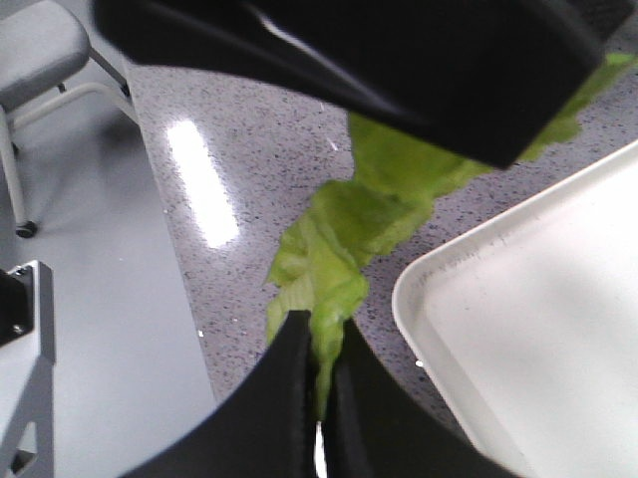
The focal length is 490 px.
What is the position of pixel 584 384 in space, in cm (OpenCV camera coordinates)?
(12.9, 7.9, 24.3)

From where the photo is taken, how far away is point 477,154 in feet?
0.257

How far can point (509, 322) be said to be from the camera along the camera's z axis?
0.268 m

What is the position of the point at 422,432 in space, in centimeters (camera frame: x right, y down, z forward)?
(1.4, 2.9, 6.9)

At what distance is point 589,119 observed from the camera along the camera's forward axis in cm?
35.2

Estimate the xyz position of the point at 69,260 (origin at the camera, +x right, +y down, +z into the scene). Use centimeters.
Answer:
(-72.8, 10.8, 145.0)

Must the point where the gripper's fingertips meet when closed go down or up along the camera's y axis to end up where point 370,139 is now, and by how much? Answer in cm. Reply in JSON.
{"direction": "up", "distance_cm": 4.8}

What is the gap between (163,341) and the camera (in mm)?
1237

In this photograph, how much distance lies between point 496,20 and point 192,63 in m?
0.047

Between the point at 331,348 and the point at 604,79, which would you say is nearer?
the point at 331,348

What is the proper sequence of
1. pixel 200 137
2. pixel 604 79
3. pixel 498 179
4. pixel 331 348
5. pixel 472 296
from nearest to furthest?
pixel 331 348
pixel 604 79
pixel 472 296
pixel 498 179
pixel 200 137

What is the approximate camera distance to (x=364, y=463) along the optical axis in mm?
60

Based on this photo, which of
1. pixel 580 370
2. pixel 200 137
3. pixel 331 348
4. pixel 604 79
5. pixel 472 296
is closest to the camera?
pixel 331 348

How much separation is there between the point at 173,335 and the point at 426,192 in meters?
1.227

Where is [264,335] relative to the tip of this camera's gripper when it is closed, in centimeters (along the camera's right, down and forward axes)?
(-3.3, 3.8, 18.0)

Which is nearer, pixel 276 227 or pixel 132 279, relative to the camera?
pixel 276 227

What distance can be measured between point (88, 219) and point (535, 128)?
1.639 meters

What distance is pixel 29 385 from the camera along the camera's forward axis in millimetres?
421

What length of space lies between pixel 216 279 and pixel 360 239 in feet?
0.741

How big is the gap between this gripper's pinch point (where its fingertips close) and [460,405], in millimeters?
158

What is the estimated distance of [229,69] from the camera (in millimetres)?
81

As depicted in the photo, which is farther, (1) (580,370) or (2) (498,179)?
(2) (498,179)

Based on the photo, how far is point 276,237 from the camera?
342 mm

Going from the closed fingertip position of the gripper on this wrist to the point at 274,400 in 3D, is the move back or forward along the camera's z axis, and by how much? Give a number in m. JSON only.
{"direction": "back", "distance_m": 0.043}

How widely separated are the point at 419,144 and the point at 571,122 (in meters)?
0.039

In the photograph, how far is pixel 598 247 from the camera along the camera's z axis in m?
0.284

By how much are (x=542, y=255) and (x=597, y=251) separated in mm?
29
